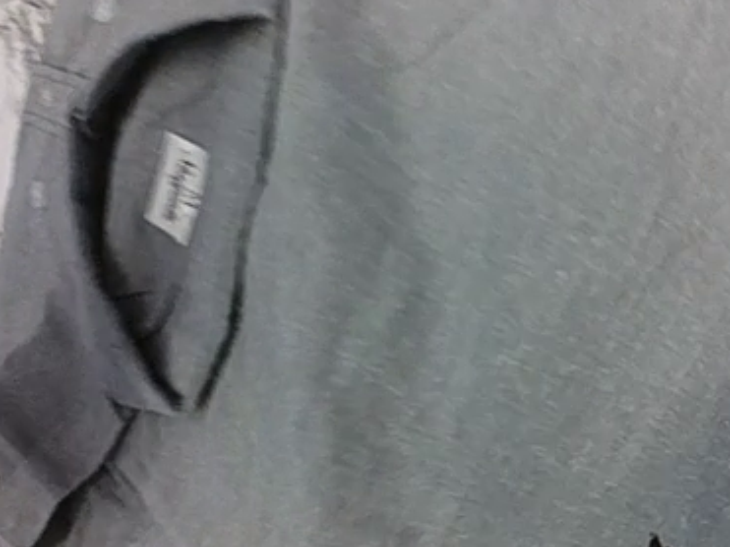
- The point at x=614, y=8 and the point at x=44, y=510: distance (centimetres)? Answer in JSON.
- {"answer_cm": 29.6}
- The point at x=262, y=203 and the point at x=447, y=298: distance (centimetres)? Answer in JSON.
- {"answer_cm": 7.3}
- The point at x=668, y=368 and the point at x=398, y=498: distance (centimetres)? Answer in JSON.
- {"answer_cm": 8.1}
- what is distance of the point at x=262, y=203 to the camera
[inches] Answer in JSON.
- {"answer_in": 8.2}
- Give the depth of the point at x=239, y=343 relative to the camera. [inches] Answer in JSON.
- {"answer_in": 8.5}
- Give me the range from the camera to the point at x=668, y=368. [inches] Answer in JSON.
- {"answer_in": 5.2}
